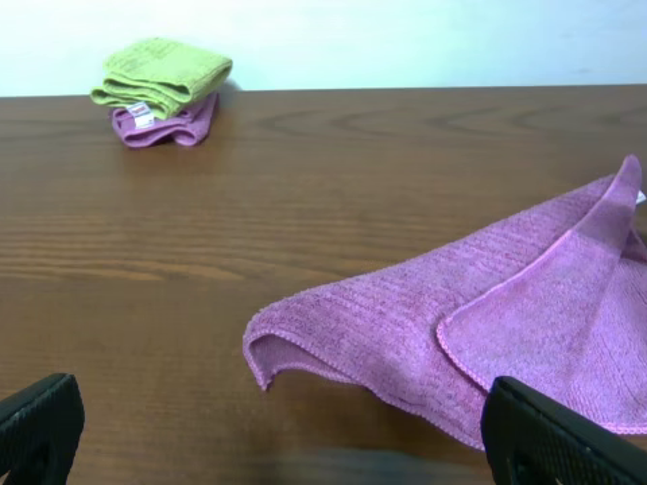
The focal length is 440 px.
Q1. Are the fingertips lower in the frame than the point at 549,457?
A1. No.

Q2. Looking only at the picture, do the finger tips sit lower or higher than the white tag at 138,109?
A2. In the picture, the finger tips appear lower than the white tag at 138,109.

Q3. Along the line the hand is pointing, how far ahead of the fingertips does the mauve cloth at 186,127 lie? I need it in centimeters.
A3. 39.8 centimeters from the fingertips.

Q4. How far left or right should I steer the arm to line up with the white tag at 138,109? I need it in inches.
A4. Probably 5.8 inches to the left.

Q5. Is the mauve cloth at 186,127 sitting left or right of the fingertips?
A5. Going by the photo, left.

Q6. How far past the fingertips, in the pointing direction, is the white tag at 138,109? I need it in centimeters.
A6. I'd say 40.2 centimeters.

